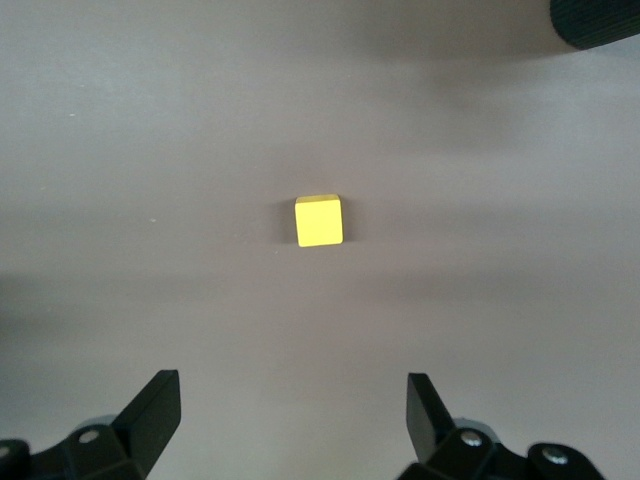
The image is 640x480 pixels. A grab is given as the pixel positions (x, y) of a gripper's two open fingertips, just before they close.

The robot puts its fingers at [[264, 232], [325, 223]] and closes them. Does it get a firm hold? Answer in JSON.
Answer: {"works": false, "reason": "finger_hits_object"}

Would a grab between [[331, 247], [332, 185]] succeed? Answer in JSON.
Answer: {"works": true}

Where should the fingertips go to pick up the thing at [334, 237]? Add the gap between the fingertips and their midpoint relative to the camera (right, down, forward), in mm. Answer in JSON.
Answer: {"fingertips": [[288, 218], [349, 216]], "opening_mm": 70, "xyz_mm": [-4, -28, 453]}

